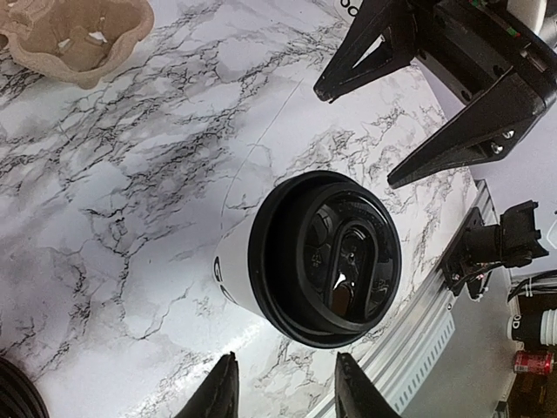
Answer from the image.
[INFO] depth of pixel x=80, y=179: 0.177 meters.
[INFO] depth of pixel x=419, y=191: 0.384 meters.
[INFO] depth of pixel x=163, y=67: 0.225 meters.
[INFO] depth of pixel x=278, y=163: 0.269 meters.
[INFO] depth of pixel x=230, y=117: 0.251 meters.
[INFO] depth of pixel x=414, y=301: 0.341 meters.
